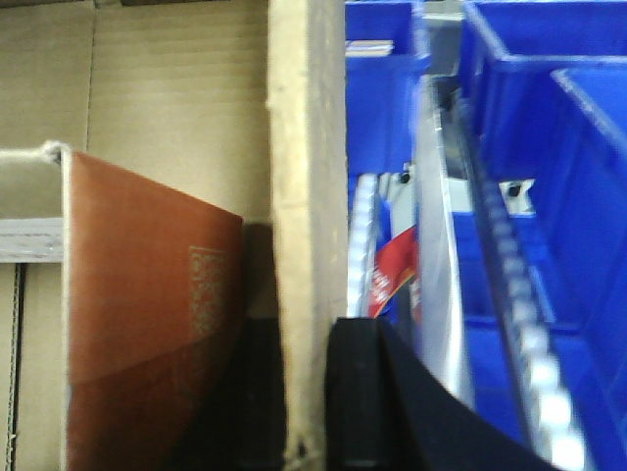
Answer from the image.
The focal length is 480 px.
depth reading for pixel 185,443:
7.2 cm
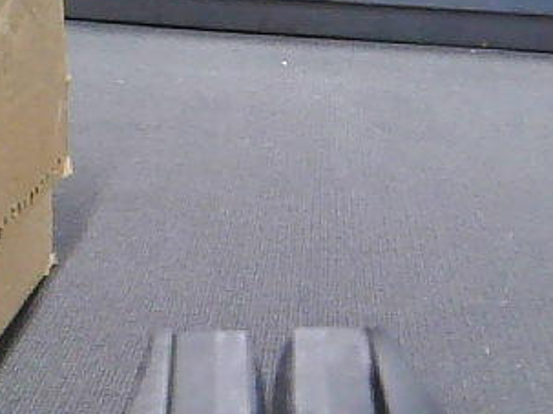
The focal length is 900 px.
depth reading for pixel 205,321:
48.8 cm
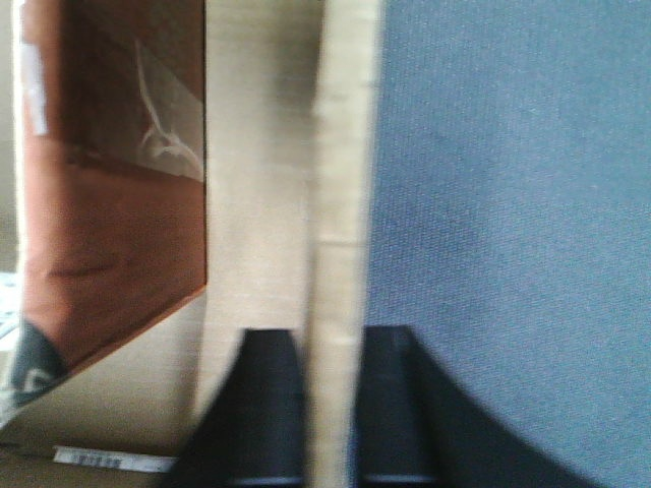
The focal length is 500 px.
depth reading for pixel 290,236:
25.3 cm
